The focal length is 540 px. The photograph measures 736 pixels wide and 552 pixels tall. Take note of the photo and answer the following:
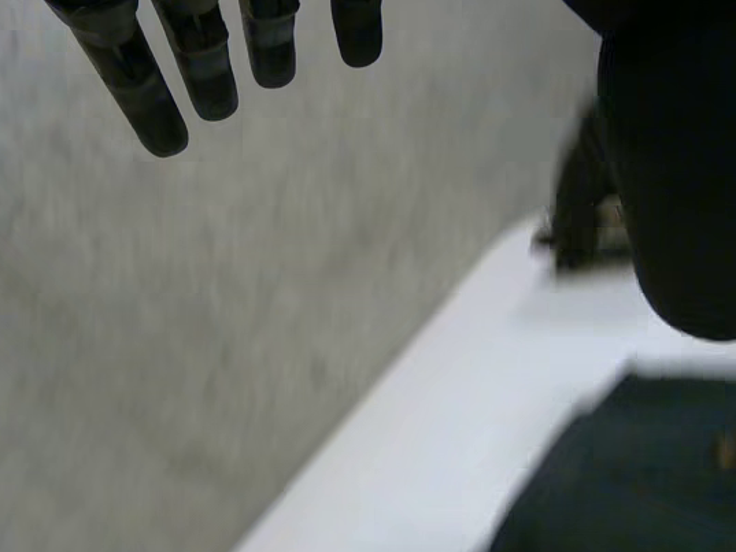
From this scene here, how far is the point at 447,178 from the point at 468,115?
14.4cm

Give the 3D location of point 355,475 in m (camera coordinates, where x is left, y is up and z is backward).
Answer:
(0.012, -0.206, -0.551)

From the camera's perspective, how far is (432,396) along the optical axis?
587mm

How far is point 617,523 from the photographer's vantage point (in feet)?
0.984

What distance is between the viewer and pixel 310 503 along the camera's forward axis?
566mm

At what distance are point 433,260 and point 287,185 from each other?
0.848 feet

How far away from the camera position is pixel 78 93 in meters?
0.603

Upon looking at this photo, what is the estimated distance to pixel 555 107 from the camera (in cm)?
110.1

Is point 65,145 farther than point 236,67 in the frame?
No

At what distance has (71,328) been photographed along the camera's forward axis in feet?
1.813

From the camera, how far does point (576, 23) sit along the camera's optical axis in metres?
1.211

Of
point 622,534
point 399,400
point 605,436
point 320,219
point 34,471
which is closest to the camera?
point 622,534

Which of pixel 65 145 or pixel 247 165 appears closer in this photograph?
pixel 65 145

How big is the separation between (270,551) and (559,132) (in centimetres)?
93.4

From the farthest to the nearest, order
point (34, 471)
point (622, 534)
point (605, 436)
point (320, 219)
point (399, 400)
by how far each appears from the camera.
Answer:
1. point (320, 219)
2. point (399, 400)
3. point (34, 471)
4. point (605, 436)
5. point (622, 534)

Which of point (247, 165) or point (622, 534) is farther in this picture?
point (247, 165)

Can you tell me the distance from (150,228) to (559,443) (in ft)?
1.586

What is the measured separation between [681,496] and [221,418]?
1.547 feet

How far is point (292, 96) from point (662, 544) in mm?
673

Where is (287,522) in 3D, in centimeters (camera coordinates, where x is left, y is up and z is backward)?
(8.5, -26.0, -56.6)

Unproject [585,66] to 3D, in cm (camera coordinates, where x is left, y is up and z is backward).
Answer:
(-49.1, 47.2, -119.7)

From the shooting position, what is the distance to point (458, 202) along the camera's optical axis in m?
0.893

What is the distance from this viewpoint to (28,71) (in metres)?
0.579
